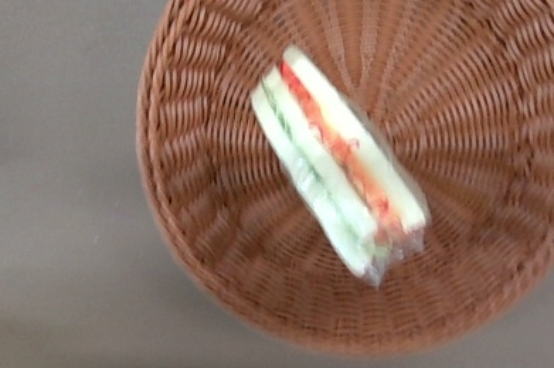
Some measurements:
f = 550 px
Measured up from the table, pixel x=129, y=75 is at 0.0 centimetres.
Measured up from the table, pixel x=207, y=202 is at 2.3 centimetres.
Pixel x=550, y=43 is 4.5 centimetres above the table.
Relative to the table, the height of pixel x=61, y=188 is 0.0 centimetres.
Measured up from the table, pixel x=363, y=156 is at 10.0 centimetres.
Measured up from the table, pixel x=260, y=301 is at 4.2 centimetres.
